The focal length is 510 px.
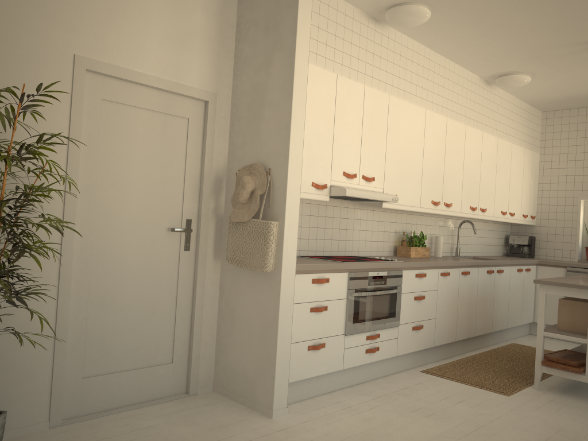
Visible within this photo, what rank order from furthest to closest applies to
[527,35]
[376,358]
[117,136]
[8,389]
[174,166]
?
[527,35] > [376,358] > [174,166] > [117,136] > [8,389]

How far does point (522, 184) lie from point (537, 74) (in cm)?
159

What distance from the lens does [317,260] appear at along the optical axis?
3697mm

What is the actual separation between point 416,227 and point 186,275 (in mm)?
2788

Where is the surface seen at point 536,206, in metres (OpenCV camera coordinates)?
(3.23, -0.14, 6.79)

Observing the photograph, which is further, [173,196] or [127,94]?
[173,196]

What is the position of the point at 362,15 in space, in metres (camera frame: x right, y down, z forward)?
(0.54, -1.59, 4.02)

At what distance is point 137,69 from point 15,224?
125 cm

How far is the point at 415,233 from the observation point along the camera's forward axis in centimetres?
530

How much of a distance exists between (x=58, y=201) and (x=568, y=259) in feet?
20.1

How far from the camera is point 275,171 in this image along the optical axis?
10.5 ft

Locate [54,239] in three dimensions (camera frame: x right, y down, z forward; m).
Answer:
(-1.29, 0.12, 2.73)

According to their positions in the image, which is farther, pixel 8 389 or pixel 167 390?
pixel 167 390

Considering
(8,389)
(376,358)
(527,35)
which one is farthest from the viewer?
(527,35)

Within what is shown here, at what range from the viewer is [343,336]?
3.62 meters

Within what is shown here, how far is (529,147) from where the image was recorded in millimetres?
6572

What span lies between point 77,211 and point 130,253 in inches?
16.4

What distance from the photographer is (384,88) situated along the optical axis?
427cm

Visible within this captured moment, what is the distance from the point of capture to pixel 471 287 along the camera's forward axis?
503cm

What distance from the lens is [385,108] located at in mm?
4279

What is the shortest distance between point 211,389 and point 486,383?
2169 millimetres

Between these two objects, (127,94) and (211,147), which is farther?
(211,147)

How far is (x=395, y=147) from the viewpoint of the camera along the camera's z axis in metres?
4.40
